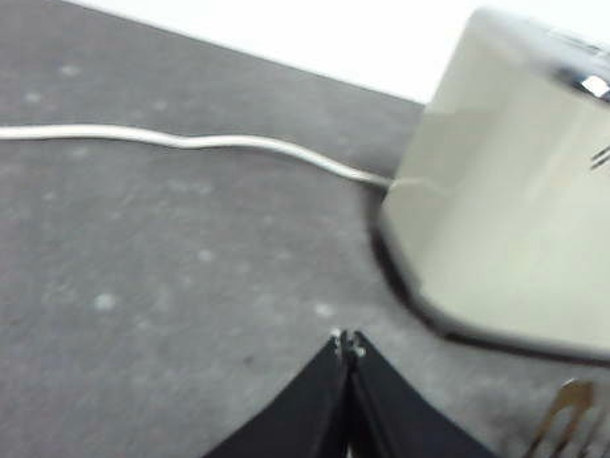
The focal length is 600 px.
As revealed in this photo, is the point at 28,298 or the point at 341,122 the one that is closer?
the point at 28,298

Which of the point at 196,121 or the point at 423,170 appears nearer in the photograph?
the point at 423,170

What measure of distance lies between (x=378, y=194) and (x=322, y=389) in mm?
434

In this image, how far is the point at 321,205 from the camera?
0.475 m

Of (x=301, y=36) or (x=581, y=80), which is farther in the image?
(x=301, y=36)

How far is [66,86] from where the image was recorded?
1.640 feet

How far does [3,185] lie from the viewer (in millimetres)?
366

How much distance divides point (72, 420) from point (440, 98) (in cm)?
29.0

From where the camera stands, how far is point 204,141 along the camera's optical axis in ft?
1.602

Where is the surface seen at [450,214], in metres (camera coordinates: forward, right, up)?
(0.359, 0.088, 0.009)

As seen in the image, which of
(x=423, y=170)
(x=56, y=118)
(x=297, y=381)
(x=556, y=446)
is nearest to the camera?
(x=297, y=381)

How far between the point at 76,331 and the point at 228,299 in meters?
0.083

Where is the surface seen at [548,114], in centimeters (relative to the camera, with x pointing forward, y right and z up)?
(30.4, 12.6, 5.9)

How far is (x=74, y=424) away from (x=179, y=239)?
0.479 feet

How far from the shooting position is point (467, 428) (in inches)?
12.67

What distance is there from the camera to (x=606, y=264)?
0.346 m

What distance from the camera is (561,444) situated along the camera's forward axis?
1.100ft

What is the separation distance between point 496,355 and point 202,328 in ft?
0.633

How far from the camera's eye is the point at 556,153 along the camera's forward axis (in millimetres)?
308

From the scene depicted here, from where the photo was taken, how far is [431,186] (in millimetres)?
387

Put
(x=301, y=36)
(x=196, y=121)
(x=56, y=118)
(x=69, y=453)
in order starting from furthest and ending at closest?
1. (x=301, y=36)
2. (x=196, y=121)
3. (x=56, y=118)
4. (x=69, y=453)

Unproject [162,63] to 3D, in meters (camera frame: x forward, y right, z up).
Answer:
(0.615, -0.141, 0.166)

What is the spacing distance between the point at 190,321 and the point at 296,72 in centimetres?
48.5
